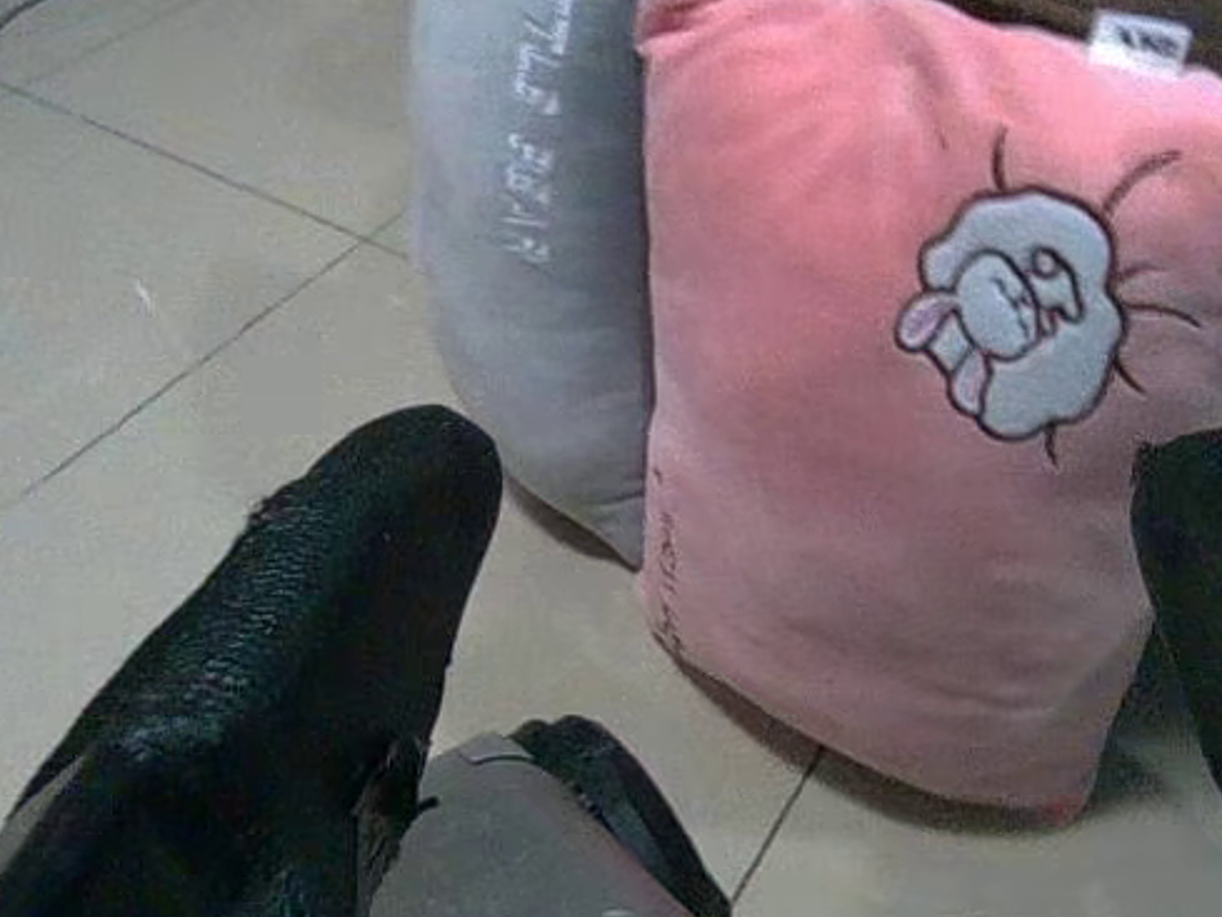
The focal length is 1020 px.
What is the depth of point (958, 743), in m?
0.452
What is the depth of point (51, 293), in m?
0.876
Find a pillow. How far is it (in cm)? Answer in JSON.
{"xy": [963, 258], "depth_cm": 33.4}
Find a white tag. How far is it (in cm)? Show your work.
Pixel: (1130, 43)
Edge pixels: (1090, 35), (1188, 52)
Size in the image = sqrt((1188 - 1090)^2 + (52 - 35)^2) = 99 px
True size ≈ 3.1 cm
Distance = focal length * true size / size in the image = 1020 * 3.1 / 99 = 31.9 cm
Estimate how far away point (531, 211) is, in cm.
47.4
